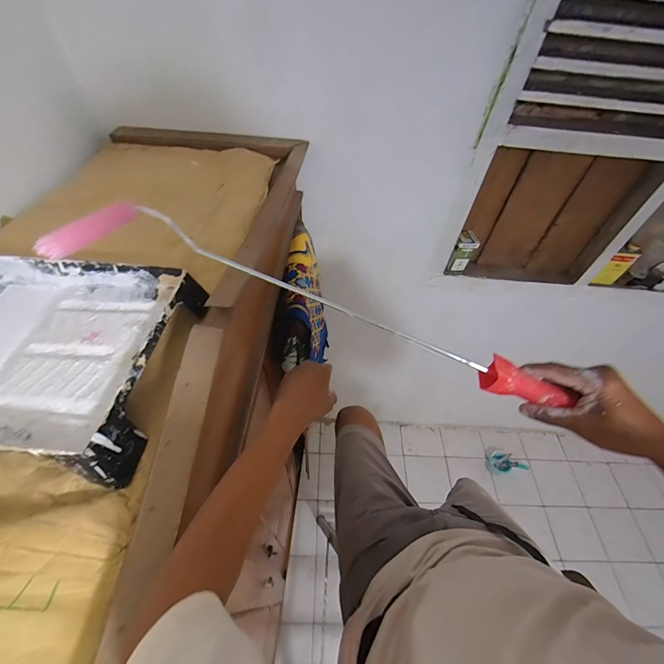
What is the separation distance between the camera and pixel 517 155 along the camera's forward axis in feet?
3.304

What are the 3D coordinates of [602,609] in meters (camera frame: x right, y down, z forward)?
(0.246, 0.252, 0.298)

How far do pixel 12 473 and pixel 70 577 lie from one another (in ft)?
0.506

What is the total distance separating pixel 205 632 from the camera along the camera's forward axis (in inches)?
8.00

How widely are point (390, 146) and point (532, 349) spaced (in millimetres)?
1114

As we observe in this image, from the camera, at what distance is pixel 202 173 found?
86.0cm

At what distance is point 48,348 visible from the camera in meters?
0.472

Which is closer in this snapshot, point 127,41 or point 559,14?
point 559,14

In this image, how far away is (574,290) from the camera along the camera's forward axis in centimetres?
134.5

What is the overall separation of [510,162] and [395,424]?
1937 millimetres

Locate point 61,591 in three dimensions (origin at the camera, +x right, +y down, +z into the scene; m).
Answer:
(-0.268, 0.257, 0.325)

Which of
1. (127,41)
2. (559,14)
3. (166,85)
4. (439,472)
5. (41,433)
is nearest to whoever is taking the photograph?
(41,433)

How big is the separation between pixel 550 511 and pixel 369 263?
2.066 m

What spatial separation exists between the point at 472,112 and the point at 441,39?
0.634 ft

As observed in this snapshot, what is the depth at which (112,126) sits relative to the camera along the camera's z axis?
37.19 inches

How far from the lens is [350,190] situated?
4.490 feet

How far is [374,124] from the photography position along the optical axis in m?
1.136

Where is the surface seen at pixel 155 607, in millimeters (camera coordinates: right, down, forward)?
(-151, 236, 281)

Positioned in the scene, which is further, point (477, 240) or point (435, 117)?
point (477, 240)

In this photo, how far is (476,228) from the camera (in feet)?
4.126

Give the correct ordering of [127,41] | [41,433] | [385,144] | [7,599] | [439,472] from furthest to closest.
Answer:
1. [439,472]
2. [385,144]
3. [127,41]
4. [41,433]
5. [7,599]

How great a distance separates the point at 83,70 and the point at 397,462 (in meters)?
2.511

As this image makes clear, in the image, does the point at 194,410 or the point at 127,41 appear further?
the point at 127,41
